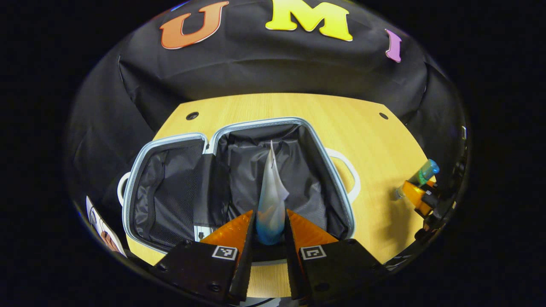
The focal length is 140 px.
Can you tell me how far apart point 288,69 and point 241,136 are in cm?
38.4

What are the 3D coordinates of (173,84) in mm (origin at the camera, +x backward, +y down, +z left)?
(-410, -365, 443)

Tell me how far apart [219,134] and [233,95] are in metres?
0.355

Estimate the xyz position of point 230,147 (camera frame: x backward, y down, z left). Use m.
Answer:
(-0.316, -0.023, 0.100)

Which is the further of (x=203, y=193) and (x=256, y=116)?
(x=256, y=116)

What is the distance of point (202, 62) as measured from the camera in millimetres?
363

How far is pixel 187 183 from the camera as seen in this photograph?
0.727 ft

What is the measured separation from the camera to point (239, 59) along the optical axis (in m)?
0.382

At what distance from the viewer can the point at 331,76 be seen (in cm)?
45.4

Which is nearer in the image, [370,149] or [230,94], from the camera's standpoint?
[370,149]

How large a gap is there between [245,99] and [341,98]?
43.8 cm

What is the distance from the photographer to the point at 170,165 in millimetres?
246

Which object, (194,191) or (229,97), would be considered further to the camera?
(229,97)

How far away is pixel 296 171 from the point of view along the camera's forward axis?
0.928 feet

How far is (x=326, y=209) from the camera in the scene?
21.2cm

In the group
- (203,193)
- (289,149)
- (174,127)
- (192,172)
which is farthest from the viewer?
(174,127)

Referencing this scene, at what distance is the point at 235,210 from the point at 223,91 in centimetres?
53.1

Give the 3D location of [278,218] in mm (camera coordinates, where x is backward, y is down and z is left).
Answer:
(-116, 67, -6)

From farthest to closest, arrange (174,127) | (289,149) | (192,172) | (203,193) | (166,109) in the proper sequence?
1. (166,109)
2. (174,127)
3. (289,149)
4. (192,172)
5. (203,193)

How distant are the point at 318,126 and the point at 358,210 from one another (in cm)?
29.3

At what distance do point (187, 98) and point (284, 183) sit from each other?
1.978ft

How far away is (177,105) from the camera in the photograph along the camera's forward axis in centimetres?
51.6

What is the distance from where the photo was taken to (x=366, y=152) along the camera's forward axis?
0.331 meters
